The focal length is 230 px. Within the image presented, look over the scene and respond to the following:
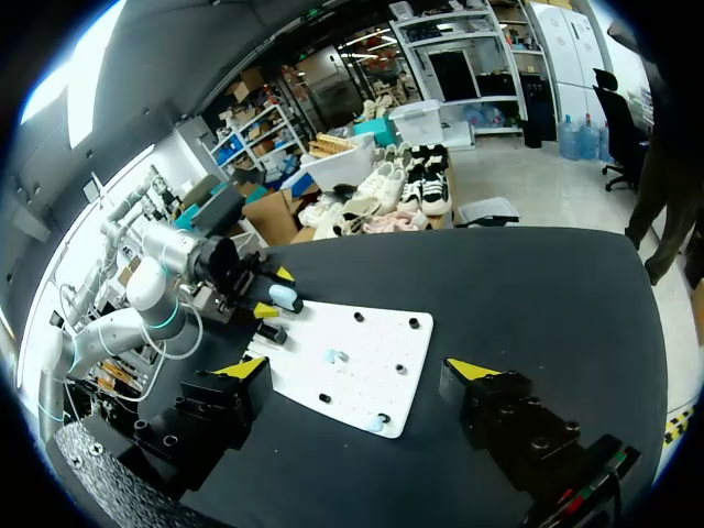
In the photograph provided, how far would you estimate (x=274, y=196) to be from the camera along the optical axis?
1.538 metres

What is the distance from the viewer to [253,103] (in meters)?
2.709

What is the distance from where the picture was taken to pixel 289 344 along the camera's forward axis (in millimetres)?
344

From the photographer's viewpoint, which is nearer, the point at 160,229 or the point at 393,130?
the point at 160,229

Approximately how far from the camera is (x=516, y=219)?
41.38 inches

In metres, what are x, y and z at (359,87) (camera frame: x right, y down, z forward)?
(0.036, -3.093, 2.876)

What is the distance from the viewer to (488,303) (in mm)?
263

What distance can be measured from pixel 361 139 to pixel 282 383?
131.3 cm

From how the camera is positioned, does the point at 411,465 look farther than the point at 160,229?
No

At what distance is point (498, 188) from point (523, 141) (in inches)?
51.08

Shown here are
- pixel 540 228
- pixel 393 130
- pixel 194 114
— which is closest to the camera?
pixel 540 228

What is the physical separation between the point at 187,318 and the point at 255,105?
144.15 inches

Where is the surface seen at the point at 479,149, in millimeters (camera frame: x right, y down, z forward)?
(1419, -1481, 2135)

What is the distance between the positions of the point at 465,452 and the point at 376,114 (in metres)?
1.660

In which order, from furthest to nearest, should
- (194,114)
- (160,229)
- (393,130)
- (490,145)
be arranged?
(194,114) > (490,145) > (393,130) > (160,229)

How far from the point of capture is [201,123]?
3.542 meters

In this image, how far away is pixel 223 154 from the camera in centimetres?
381.6

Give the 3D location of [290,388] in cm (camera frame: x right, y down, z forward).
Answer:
(-9.2, 15.8, 28.9)

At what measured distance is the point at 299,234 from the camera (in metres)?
1.127

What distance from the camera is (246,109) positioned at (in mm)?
2845

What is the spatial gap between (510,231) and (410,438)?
337 mm

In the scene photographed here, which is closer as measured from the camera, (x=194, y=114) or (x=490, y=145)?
(x=490, y=145)

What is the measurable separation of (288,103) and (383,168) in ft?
9.112
